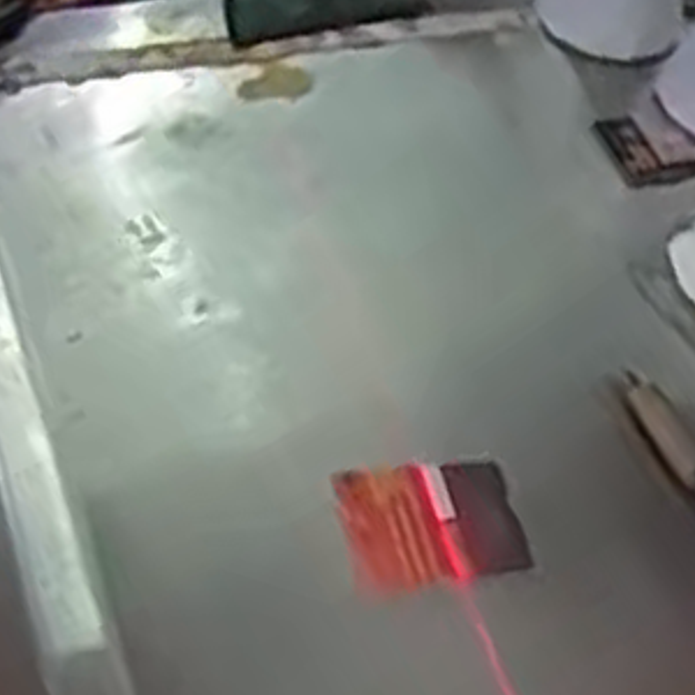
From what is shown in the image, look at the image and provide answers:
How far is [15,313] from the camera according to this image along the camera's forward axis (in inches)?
19.75

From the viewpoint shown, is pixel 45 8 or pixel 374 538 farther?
pixel 45 8

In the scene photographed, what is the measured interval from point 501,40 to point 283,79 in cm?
9.5

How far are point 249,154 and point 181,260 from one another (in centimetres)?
6.4

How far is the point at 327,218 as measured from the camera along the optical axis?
1.850 ft

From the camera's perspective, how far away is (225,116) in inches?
23.13

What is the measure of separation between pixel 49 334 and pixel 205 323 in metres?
0.050

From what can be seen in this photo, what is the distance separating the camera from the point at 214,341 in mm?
511

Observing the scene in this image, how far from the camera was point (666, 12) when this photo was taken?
62.9 cm

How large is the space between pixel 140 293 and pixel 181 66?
122mm

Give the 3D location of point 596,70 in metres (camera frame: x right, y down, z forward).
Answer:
(0.098, -0.109, 0.640)

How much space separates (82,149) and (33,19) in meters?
0.079

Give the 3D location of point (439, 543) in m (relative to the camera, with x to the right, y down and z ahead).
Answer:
(0.026, 0.056, 0.470)

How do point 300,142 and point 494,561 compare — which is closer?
point 494,561

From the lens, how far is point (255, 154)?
1.892ft

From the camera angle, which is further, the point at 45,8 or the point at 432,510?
the point at 45,8

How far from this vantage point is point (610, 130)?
59.9 cm

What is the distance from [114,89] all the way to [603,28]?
7.69 inches

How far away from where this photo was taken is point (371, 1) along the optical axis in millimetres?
629

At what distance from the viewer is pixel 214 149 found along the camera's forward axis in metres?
0.576

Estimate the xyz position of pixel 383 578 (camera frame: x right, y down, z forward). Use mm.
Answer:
(10, 65, 458)
